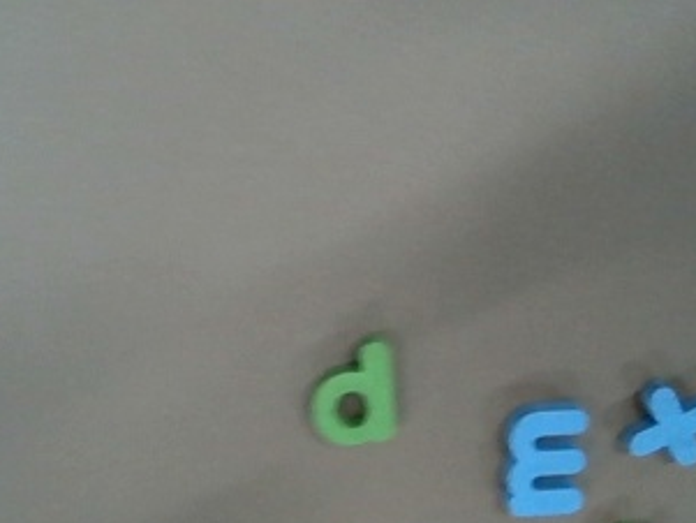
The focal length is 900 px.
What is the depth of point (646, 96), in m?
0.26
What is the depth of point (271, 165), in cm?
25.9
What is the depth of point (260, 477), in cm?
28.5
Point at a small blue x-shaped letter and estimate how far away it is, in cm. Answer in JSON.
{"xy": [678, 422], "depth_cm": 28.4}
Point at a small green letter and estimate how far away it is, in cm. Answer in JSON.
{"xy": [364, 387], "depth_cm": 27.2}
